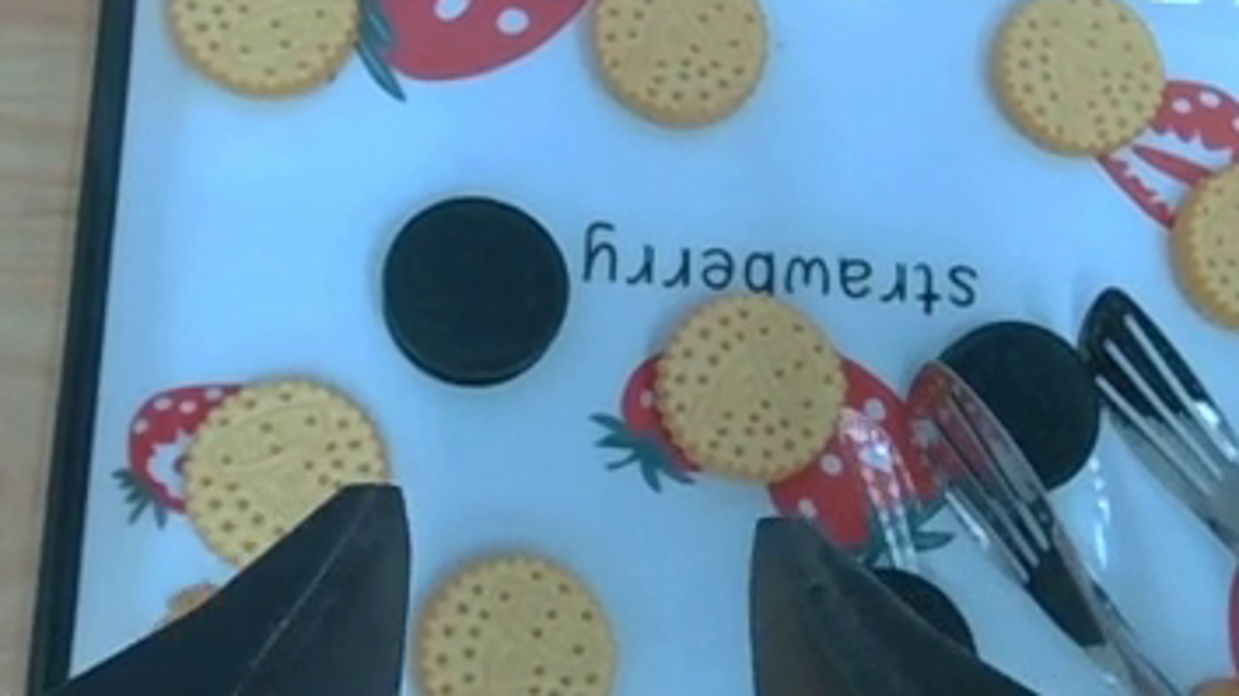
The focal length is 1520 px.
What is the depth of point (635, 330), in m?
0.390
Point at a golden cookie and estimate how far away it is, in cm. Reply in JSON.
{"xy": [509, 645], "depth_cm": 36.5}
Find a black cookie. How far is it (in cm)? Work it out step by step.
Position in the image: (477, 264)
Edges: (383, 290), (568, 290)
Size in pixels = 568 - 383 = 185 px
True size ≈ 4.7 cm
Distance from the camera = focal length · true size / size in pixels = 1520 · 4.7 / 185 = 38.6 cm
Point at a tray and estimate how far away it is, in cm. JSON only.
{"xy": [869, 201], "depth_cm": 40.7}
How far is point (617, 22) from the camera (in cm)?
40.1
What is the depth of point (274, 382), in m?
0.370
